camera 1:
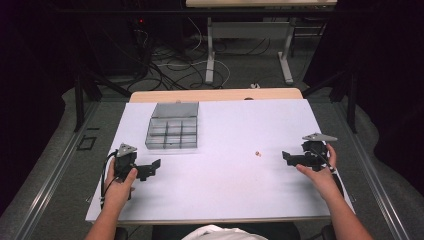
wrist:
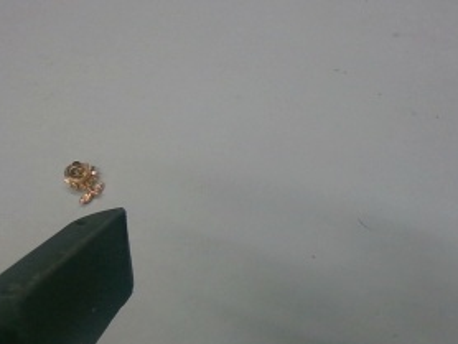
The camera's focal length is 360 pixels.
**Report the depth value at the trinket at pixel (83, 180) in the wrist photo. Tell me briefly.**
Roughly 6.8in.

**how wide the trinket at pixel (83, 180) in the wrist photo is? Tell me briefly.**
0.6in

